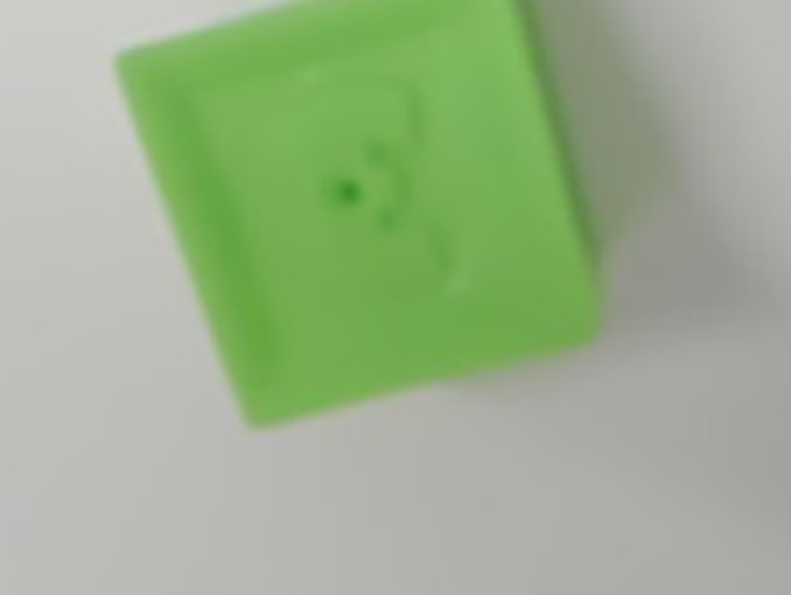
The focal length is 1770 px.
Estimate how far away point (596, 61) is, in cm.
29.2
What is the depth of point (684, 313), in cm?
30.4
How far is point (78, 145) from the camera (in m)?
0.298
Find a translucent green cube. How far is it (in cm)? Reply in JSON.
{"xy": [355, 145], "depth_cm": 24.8}
